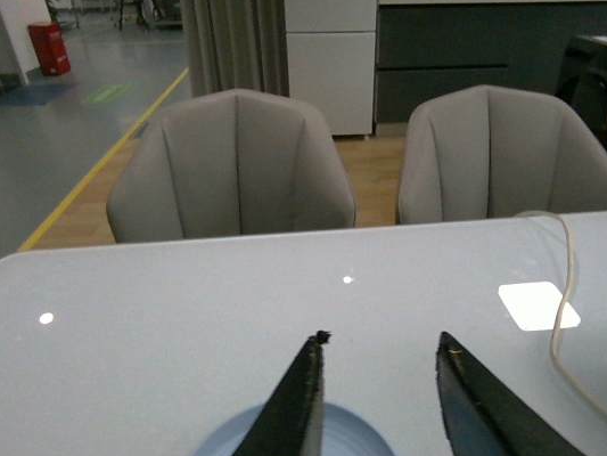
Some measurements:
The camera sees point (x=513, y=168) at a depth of 36.9 in.
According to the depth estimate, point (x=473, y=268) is 26.2 in from the camera.
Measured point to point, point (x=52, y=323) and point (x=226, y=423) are 12.9 in apart.
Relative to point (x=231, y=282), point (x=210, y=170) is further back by 10.6 in.
